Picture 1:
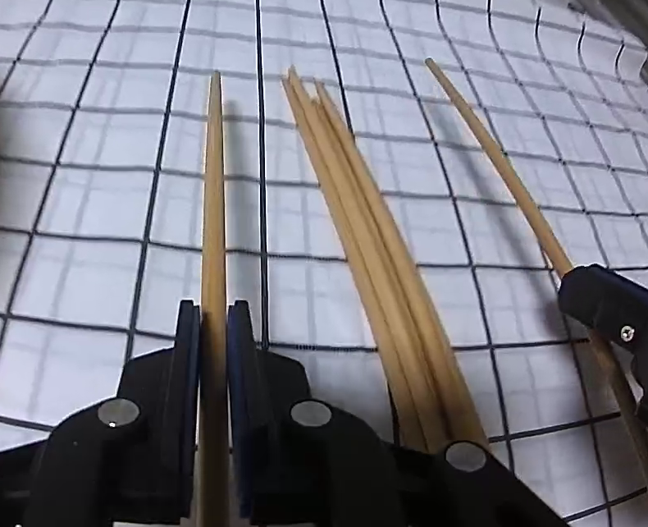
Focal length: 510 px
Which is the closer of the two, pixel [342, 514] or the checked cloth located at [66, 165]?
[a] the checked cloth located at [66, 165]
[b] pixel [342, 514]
[b] pixel [342, 514]

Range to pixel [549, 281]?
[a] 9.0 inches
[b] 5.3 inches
[a] 9.0 inches

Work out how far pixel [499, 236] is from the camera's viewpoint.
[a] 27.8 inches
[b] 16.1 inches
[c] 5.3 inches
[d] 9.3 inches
[d] 9.3 inches

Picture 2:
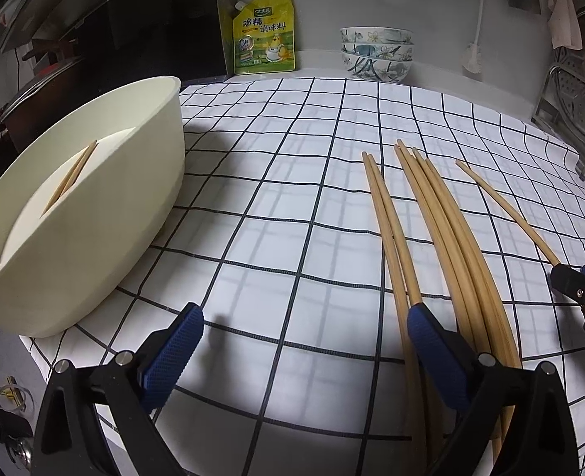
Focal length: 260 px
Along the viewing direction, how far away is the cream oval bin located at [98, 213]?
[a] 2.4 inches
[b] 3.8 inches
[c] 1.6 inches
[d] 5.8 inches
[b] 3.8 inches

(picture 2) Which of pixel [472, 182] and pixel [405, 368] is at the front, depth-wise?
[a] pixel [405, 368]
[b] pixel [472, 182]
[a] pixel [405, 368]

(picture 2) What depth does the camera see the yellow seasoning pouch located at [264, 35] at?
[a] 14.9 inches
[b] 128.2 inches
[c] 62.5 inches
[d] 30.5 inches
[a] 14.9 inches

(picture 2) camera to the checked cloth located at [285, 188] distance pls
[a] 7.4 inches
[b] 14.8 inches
[a] 7.4 inches

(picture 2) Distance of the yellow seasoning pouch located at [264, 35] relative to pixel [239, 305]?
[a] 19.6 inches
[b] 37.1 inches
[a] 19.6 inches

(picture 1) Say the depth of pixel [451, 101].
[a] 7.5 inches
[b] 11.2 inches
[b] 11.2 inches

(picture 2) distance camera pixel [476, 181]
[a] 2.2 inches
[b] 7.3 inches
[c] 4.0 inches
[b] 7.3 inches

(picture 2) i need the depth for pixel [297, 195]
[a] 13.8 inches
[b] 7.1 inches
[b] 7.1 inches

